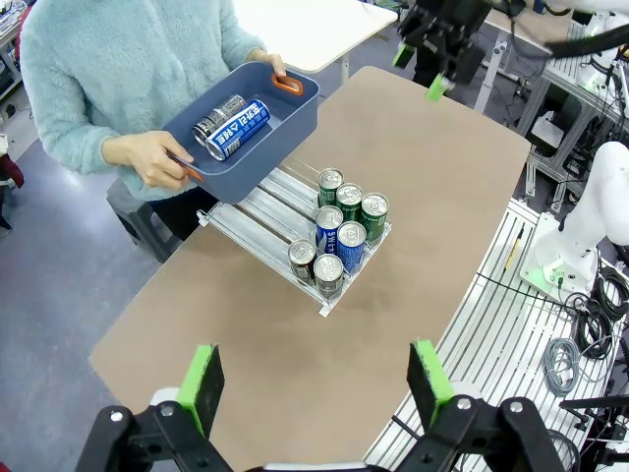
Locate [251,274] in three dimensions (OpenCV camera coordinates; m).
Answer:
(-0.138, 0.078, 0.753)

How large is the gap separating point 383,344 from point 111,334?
60.5 cm

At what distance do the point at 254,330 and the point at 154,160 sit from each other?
382 mm

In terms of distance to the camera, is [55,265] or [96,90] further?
[55,265]

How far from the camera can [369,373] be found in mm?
647

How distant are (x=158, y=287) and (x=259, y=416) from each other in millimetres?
365

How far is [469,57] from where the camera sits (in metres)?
0.365

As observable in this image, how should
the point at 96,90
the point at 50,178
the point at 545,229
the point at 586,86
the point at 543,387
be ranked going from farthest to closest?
the point at 50,178 → the point at 586,86 → the point at 545,229 → the point at 543,387 → the point at 96,90

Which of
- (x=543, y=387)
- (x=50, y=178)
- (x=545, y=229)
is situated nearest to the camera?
(x=543, y=387)

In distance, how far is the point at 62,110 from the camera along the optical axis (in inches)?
20.11

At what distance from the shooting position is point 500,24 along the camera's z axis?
1249mm

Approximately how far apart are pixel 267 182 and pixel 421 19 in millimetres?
551

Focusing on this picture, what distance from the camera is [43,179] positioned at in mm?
2141

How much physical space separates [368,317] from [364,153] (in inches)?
16.67

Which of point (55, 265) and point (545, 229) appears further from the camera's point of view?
point (55, 265)

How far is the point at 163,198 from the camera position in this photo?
844 millimetres

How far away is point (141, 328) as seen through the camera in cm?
70.5

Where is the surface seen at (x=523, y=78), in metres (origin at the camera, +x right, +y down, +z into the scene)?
(1.662, -1.280, 2.276)

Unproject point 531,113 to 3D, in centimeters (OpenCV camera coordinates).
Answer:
(119.3, -69.0, 161.4)

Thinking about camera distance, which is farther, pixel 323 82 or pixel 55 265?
pixel 323 82

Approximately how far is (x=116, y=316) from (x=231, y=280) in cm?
127.1

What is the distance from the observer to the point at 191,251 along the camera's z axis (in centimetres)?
78.7

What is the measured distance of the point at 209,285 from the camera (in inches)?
29.34
